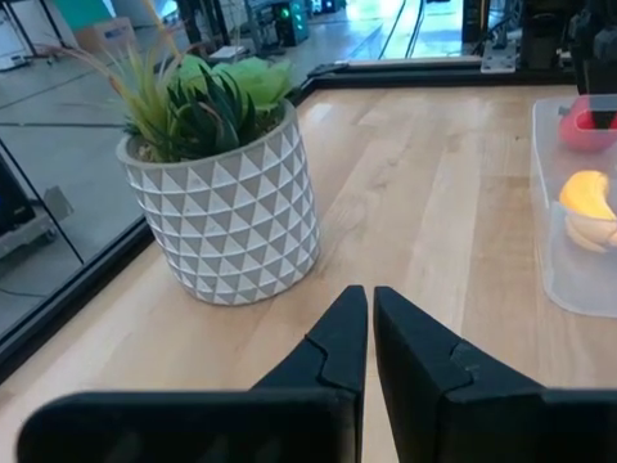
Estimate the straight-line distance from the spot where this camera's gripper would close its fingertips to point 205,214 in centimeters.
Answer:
20.0

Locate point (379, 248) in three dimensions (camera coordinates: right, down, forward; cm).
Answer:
(6.4, 1.5, 36.6)

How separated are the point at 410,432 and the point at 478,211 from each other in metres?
0.346

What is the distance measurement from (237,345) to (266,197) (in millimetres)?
110

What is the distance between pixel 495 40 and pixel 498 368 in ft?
2.615

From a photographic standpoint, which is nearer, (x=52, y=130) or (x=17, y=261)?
(x=17, y=261)

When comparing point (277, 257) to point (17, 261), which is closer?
point (277, 257)

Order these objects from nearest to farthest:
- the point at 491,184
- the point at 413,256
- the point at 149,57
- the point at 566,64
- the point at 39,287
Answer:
1. the point at 149,57
2. the point at 413,256
3. the point at 491,184
4. the point at 566,64
5. the point at 39,287

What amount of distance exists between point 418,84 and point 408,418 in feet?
2.296

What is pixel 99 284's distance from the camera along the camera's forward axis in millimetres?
387

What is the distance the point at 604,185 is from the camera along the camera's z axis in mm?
334

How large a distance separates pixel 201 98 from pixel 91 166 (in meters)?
2.798

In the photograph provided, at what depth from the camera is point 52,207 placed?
2.115m

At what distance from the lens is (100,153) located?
288.5 centimetres

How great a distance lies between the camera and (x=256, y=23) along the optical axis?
13.737ft

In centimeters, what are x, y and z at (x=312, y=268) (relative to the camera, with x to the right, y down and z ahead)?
(0.4, 3.2, 36.1)

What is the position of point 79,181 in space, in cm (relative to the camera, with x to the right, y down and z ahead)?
(-136.8, -29.5, 256.1)

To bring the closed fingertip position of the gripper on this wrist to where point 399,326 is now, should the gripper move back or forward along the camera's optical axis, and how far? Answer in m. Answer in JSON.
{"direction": "back", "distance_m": 0.028}

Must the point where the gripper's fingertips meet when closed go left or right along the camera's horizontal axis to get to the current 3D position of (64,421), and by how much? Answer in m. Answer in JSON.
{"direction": "left", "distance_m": 0.038}

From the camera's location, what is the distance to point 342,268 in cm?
35.4

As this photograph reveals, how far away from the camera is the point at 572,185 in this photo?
1.095 feet

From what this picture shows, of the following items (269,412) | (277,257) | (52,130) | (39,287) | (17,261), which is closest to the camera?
(269,412)

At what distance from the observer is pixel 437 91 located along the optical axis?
658 millimetres

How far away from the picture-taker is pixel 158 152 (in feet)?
0.935

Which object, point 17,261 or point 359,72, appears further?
point 17,261

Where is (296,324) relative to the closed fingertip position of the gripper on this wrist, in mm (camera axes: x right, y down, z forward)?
(-26, 49, 203)

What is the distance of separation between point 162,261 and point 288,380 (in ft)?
1.219
